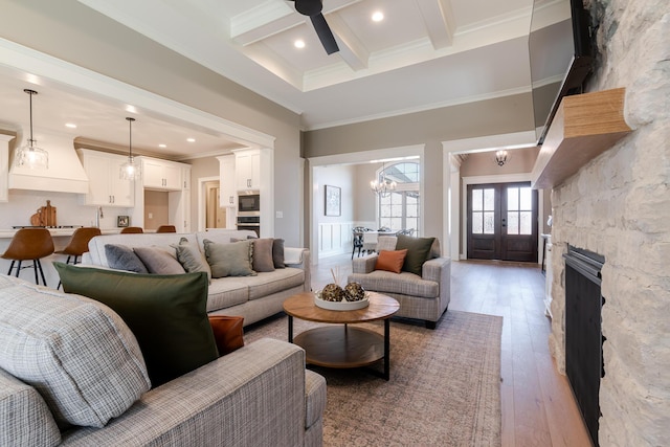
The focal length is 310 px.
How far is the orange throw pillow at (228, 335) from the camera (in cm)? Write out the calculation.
Endpoints: (223, 315), (223, 355)
Actual size ≈ 14.8 cm
Apparent size = 355 - 315 = 40 px
Depth = focal length × actual size / apparent size = 310 × 14.8 / 40 = 114.7 cm
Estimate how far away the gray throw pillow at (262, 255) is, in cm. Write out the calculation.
Endpoints: (261, 238), (262, 272)
Actual size ≈ 37.8 cm
Apparent size = √((262 - 261)² + (272 - 238)²) = 34 px
Depth = focal length × actual size / apparent size = 310 × 37.8 / 34 = 344.6 cm
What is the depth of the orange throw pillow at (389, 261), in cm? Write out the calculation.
Endpoints: (376, 261), (404, 261)
Actual size ≈ 31.0 cm
Apparent size = 404 - 376 = 28 px
Depth = focal length × actual size / apparent size = 310 × 31.0 / 28 = 343.2 cm
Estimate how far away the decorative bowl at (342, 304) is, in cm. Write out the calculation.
Endpoints: (314, 301), (369, 302)
Actual size ≈ 37.4 cm
Apparent size = √((369 - 314)² + (302 - 301)²) = 55 px
Depth = focal length × actual size / apparent size = 310 × 37.4 / 55 = 210.8 cm
